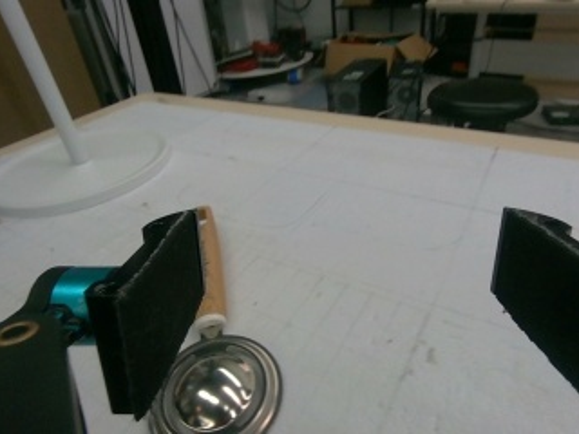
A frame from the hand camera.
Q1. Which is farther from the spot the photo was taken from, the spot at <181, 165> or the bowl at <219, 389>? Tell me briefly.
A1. I think the spot at <181, 165>.

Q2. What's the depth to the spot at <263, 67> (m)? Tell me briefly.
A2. 3.08 metres from the camera.

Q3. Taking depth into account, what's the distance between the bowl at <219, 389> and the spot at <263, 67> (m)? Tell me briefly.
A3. My estimate is 3.13 metres.

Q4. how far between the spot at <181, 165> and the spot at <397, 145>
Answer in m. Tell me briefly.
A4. 0.26 metres or so.

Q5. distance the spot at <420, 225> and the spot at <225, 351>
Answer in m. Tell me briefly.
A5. Straight line: 0.19 metres.

